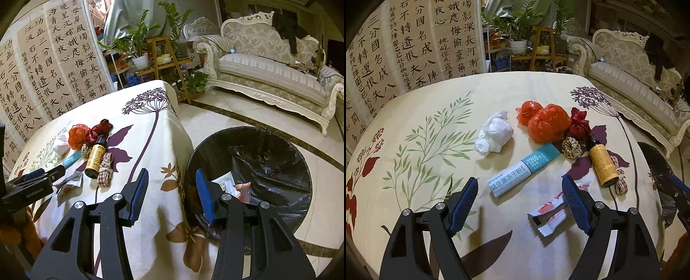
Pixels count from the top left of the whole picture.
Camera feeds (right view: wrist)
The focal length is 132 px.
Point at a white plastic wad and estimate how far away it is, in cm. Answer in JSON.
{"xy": [495, 136], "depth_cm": 14.7}
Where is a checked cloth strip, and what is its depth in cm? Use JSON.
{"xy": [621, 182], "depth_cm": 12.0}
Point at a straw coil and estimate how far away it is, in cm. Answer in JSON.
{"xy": [572, 147], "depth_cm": 15.5}
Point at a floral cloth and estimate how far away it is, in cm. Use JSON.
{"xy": [432, 133], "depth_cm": 19.0}
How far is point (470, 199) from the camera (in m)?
0.09
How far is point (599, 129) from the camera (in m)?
0.19
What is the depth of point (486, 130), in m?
0.15
